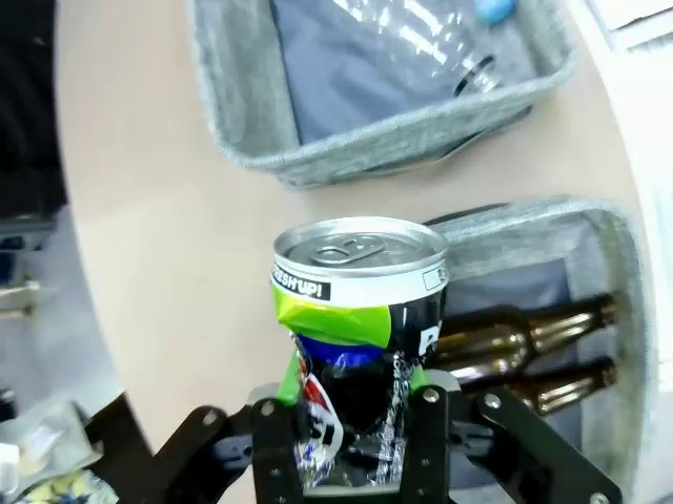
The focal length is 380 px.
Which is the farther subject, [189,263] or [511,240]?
[189,263]

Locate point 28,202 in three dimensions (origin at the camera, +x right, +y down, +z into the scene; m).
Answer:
(-0.473, -0.085, 0.445)

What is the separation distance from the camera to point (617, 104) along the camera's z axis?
0.235 m

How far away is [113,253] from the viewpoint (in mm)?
397

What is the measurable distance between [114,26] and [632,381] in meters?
0.649

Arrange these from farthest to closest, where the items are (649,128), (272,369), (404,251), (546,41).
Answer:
(272,369) → (649,128) → (546,41) → (404,251)

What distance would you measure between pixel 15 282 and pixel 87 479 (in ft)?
6.552

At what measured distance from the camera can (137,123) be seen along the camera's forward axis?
1.190 feet

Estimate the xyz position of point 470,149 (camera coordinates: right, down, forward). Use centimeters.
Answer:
(10.4, -8.4, 27.8)

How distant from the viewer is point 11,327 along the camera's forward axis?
1.958 meters

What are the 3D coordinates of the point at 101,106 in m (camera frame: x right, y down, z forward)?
(-0.287, -0.184, 0.378)

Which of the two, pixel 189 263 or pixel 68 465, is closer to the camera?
pixel 189 263

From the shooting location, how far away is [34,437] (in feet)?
1.350

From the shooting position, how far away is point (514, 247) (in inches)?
10.69

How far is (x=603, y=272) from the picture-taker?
0.251m

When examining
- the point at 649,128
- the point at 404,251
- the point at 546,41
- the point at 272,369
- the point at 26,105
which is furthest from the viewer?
the point at 26,105

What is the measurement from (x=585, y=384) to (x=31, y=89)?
76.5 centimetres

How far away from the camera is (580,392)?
0.242m

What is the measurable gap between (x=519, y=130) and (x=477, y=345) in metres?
0.168

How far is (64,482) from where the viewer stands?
415mm

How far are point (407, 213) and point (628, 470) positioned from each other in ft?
0.930

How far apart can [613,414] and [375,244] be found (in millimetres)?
307

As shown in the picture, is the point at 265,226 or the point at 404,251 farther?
the point at 265,226
